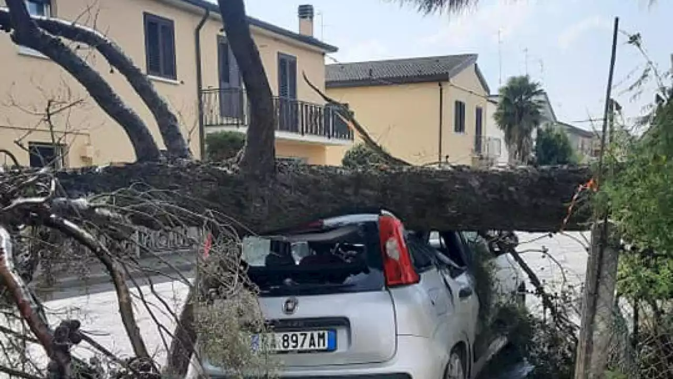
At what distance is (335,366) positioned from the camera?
3604mm

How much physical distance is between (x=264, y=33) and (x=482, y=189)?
16058 millimetres

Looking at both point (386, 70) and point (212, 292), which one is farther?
point (386, 70)

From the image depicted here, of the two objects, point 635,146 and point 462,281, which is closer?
point 635,146

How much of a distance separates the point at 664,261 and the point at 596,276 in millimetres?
343

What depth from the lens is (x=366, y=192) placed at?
15.3 feet

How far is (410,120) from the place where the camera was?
2967cm

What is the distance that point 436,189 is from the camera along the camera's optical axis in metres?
4.62

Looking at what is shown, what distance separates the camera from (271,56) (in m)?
20.2

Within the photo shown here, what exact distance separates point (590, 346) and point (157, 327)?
2.39 metres

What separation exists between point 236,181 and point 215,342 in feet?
7.59

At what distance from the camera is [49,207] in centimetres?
207

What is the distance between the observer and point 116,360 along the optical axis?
1.71 metres

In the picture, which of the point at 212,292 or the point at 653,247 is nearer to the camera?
the point at 212,292

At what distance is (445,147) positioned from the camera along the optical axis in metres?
30.0

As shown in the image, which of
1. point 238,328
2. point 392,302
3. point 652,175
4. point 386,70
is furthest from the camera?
point 386,70

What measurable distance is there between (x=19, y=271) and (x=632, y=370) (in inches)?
121

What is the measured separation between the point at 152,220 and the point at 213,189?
2.05 metres

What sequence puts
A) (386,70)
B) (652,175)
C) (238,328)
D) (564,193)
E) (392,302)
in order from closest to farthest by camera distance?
(238,328), (652,175), (392,302), (564,193), (386,70)

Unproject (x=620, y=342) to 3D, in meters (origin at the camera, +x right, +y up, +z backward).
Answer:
(1.57, -0.84, -3.33)

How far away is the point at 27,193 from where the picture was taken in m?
2.29

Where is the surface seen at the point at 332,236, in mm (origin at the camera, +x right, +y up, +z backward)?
(-29, -303, -3883)

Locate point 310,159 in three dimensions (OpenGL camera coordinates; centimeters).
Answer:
(-97, 111, -2259)
